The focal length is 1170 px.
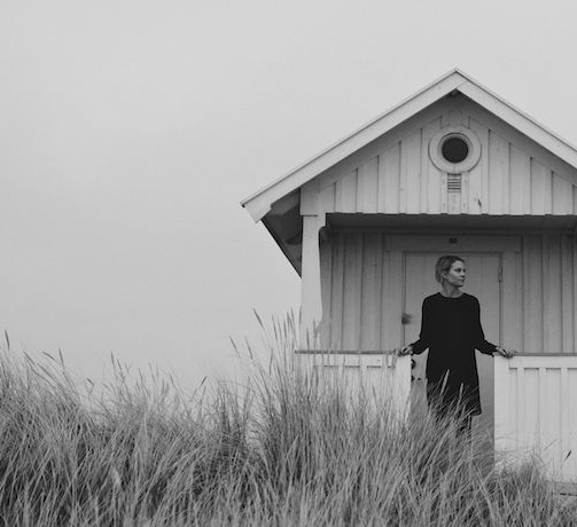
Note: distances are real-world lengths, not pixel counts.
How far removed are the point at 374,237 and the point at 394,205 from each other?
1.73 meters

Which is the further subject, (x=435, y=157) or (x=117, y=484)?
(x=435, y=157)

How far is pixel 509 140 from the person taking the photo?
43.0ft

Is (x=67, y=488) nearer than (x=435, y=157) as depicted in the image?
Yes

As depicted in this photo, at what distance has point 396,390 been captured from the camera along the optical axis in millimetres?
12027

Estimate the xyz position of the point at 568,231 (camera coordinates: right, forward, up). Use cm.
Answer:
(349, 1447, 39)

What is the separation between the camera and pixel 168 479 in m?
9.79

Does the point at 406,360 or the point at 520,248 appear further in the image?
the point at 520,248

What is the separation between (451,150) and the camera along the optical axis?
1339 centimetres

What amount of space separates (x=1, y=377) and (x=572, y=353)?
585cm

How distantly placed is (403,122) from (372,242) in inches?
90.8

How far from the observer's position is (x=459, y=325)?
40.1ft

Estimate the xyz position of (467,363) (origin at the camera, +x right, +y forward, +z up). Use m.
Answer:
(1.88, 12.22, -1.05)

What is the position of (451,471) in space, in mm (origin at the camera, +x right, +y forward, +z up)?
(1387, 9945, -1772)

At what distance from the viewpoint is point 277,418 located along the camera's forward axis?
403 inches

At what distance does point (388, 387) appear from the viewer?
38.7 feet

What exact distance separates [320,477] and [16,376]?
3505mm

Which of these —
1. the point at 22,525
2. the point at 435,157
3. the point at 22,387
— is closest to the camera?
the point at 22,525

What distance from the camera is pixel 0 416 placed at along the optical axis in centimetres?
1042

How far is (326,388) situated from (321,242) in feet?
15.3

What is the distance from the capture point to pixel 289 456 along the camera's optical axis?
967 centimetres

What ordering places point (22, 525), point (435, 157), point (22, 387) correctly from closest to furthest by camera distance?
point (22, 525) → point (22, 387) → point (435, 157)

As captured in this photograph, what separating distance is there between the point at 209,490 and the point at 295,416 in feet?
3.32
